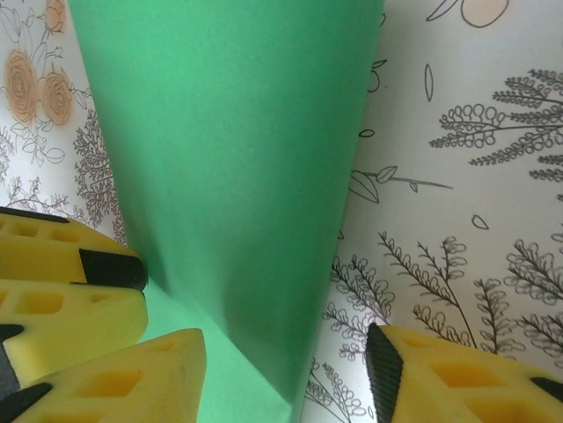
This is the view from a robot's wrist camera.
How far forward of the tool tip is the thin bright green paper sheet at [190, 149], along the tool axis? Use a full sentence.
The forward offset of the thin bright green paper sheet at [190, 149] from the gripper's fingertips along the gripper's pointing direction is 3.0 cm.

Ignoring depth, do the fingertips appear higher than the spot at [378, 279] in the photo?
No.

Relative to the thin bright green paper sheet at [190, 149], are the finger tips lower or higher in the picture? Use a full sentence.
In the picture, the finger tips appear lower than the thin bright green paper sheet at [190, 149].

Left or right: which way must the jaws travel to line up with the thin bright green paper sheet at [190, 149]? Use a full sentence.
To line up with the thin bright green paper sheet at [190, 149], the gripper must shift left.

